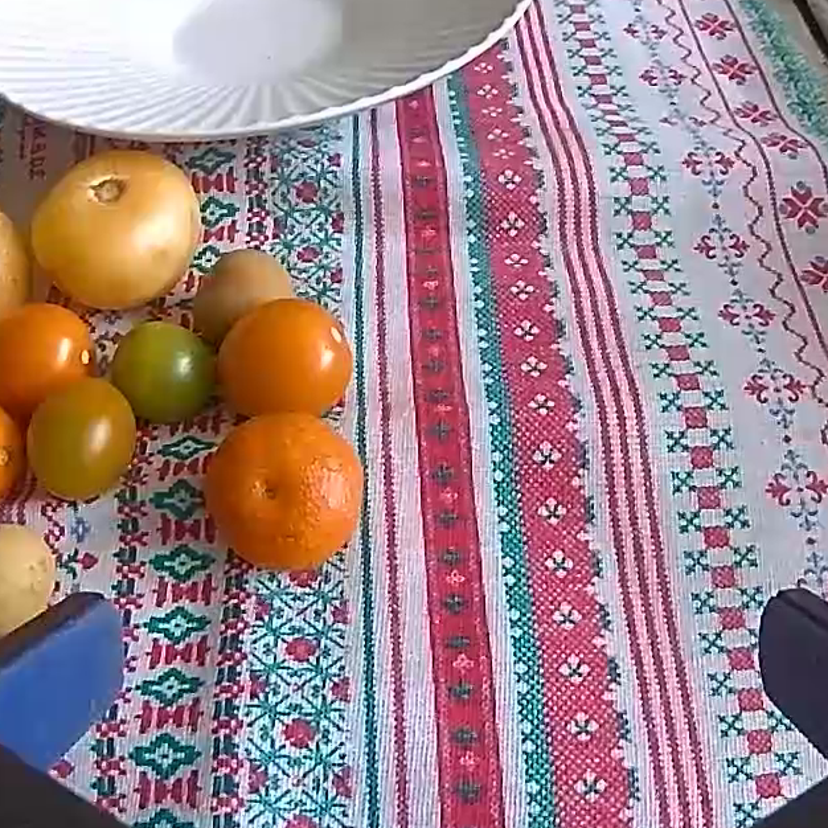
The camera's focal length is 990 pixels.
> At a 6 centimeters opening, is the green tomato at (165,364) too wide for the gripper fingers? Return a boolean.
False
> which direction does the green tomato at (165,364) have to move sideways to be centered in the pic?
Right
